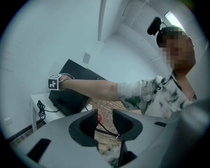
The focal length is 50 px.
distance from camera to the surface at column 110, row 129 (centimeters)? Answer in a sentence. It's about 123cm away.
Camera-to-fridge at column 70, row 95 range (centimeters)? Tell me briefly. Close to 36cm.
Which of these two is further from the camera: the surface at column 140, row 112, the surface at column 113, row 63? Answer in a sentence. It's the surface at column 140, row 112.
